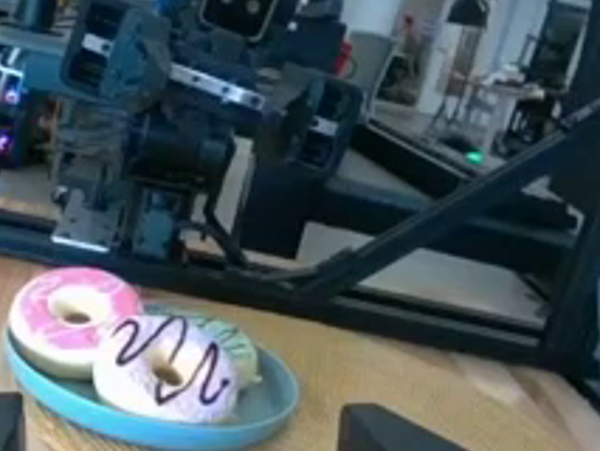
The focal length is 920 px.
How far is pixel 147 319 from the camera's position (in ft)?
1.521

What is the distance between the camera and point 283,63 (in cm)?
56.9

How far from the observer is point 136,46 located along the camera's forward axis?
1.782 feet

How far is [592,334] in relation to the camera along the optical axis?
2.310ft

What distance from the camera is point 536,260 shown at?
0.814 metres

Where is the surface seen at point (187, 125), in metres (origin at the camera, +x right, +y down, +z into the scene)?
(-0.075, -0.065, 0.598)

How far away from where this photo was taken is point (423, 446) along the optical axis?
0.312 feet

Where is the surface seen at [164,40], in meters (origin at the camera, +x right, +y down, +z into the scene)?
(-0.083, -0.111, 0.551)

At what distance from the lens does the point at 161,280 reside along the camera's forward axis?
0.627m

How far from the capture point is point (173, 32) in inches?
21.73

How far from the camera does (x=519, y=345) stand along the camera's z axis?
68.6 centimetres

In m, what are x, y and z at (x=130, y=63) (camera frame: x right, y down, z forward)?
(-0.103, -0.098, 0.548)
